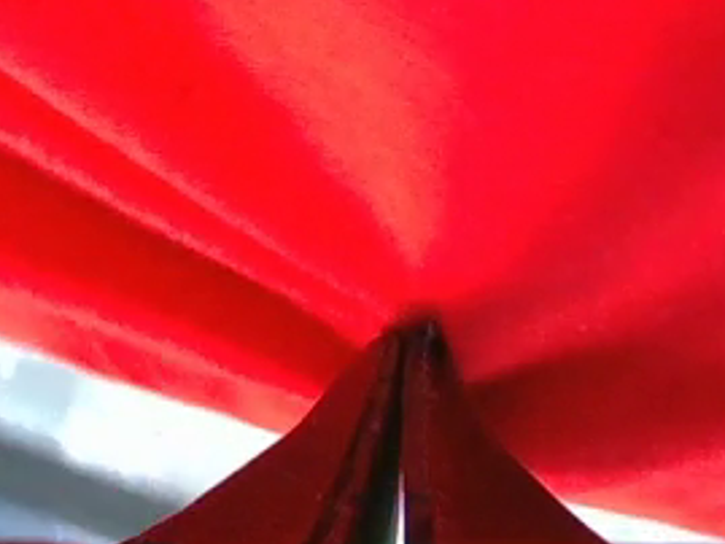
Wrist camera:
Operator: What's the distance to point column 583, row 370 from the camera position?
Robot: 14.2 cm
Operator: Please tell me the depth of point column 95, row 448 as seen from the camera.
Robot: 28.4 cm
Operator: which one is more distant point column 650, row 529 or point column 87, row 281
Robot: point column 650, row 529
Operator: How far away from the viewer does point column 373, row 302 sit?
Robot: 14.9 cm
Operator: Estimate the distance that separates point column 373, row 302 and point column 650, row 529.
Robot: 7.7 cm
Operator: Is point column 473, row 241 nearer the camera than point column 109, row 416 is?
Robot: yes
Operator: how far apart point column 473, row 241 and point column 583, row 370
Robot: 2.6 cm
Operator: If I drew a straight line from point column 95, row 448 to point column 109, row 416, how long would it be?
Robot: 3.7 cm
